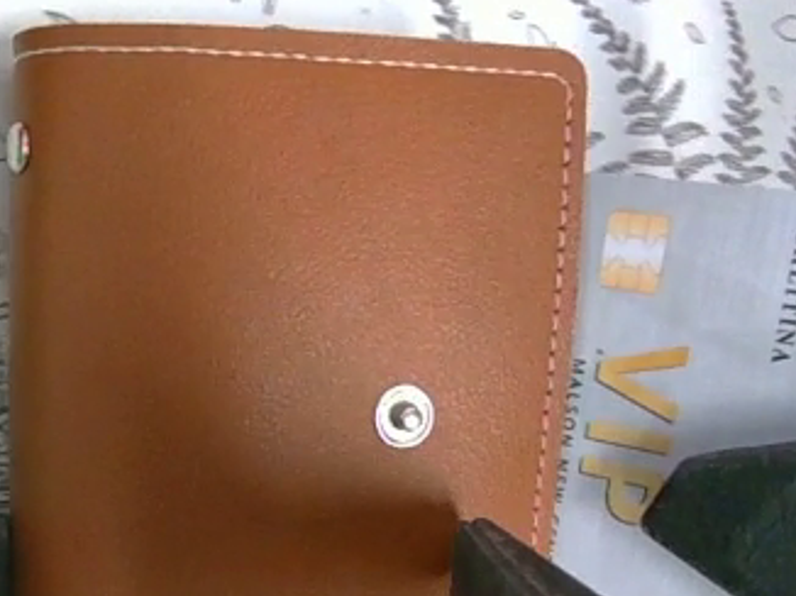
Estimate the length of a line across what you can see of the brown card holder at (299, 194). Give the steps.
Actual size ≈ 7.7 cm
Edges: (10, 414), (560, 414)
Size in pixels = 560 - 10 = 550 px
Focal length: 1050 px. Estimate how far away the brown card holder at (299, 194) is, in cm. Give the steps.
Distance from the camera = focal length · actual size / size in pixels = 1050 · 7.7 / 550 = 14.7 cm
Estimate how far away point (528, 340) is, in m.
0.149
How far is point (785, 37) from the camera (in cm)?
22.0
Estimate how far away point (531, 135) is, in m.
0.145
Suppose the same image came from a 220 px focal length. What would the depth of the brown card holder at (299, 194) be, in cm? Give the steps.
Distance from the camera = focal length · actual size / size in pixels = 220 · 7.7 / 550 = 3.1 cm
